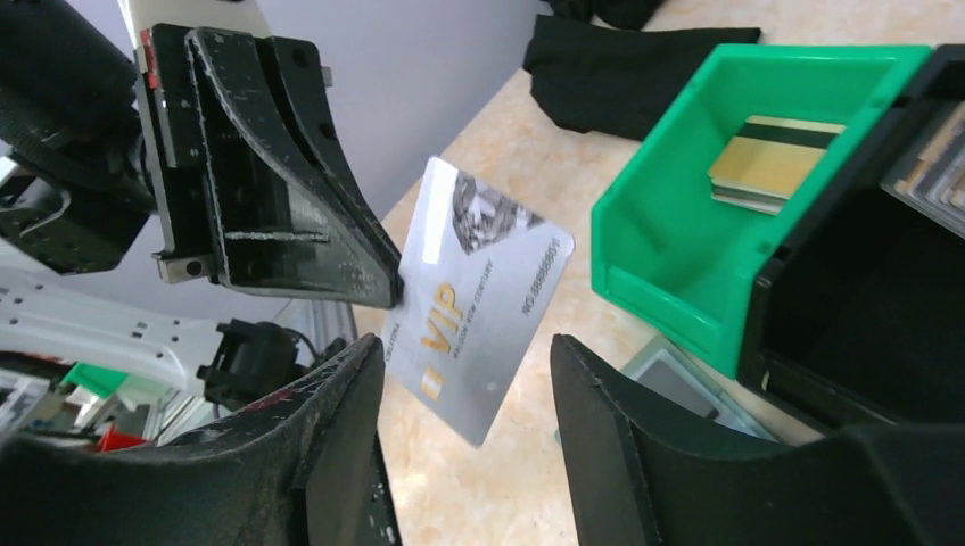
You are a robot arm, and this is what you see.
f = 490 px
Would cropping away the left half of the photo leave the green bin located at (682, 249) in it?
Yes.
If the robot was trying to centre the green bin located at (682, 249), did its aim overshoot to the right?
No.
